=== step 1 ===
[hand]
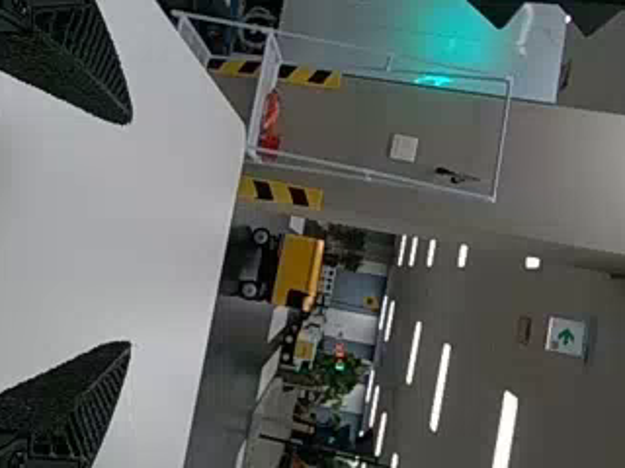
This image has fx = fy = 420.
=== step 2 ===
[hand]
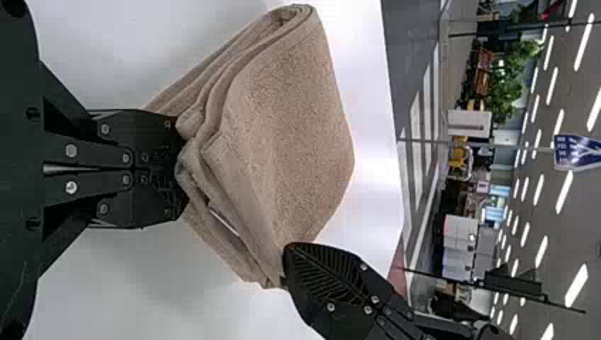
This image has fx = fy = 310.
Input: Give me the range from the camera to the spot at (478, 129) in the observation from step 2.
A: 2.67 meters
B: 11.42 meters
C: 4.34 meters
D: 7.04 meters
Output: D: 7.04 meters
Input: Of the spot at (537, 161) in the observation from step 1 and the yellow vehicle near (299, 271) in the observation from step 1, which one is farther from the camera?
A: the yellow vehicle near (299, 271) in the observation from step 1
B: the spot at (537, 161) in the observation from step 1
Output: A: the yellow vehicle near (299, 271) in the observation from step 1
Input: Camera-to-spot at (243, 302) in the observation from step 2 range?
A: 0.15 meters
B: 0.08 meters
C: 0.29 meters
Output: C: 0.29 meters
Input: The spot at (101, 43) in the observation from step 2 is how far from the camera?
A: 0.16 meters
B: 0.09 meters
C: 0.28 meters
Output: A: 0.16 meters
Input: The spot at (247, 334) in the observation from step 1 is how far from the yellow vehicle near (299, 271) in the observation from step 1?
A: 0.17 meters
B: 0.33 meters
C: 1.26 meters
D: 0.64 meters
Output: C: 1.26 meters
